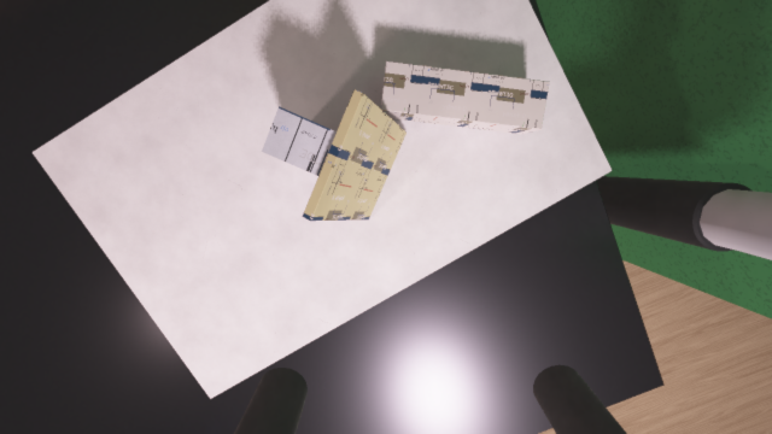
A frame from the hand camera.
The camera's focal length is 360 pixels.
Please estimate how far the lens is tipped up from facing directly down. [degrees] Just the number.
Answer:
8
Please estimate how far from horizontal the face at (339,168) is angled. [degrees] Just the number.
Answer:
69
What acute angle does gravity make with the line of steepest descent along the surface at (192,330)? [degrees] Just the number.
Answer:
90
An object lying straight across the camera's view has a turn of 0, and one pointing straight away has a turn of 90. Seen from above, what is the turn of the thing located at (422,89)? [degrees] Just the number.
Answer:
7
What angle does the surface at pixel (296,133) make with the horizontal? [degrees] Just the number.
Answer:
0
